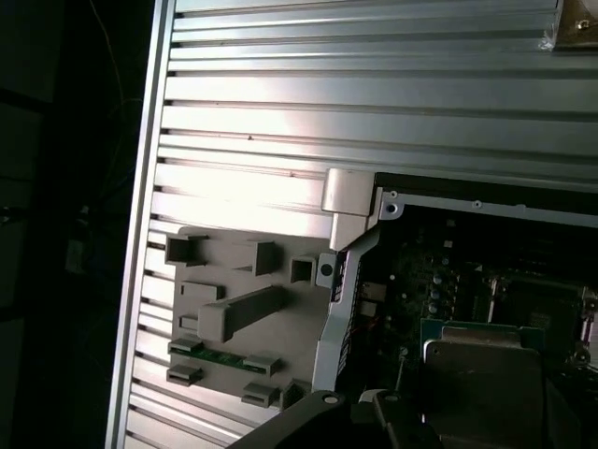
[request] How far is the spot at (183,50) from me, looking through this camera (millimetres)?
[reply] 410 mm or so.
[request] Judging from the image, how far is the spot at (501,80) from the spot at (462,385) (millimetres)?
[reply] Close to 268 mm.
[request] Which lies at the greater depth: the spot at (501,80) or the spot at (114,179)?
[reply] The spot at (114,179) is the more distant one.
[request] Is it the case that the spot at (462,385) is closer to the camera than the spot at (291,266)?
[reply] yep
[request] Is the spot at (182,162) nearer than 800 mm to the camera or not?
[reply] yep
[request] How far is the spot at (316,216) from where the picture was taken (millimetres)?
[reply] Looks like 347 mm.
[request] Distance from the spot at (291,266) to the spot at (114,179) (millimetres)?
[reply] Best guess: 1281 mm.
